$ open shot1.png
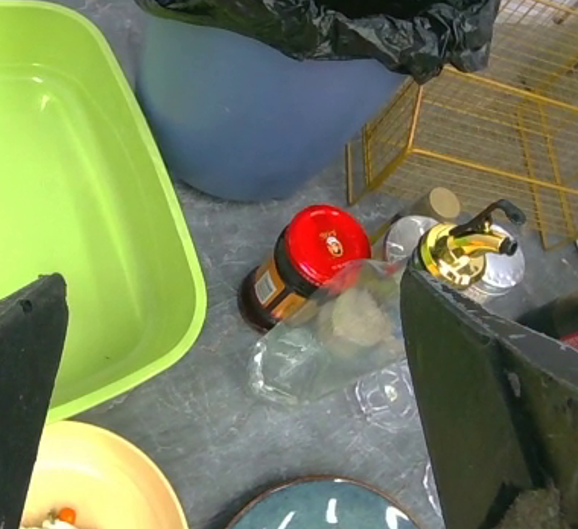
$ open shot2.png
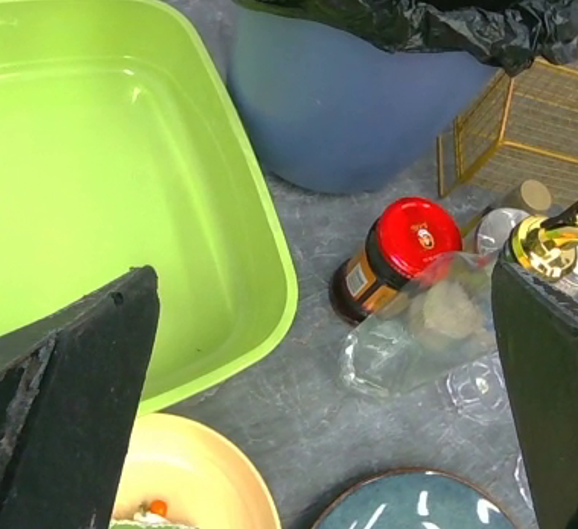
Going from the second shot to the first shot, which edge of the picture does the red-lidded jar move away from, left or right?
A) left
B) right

B

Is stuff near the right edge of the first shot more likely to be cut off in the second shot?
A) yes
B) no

A

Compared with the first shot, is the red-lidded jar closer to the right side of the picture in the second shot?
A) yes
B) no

A

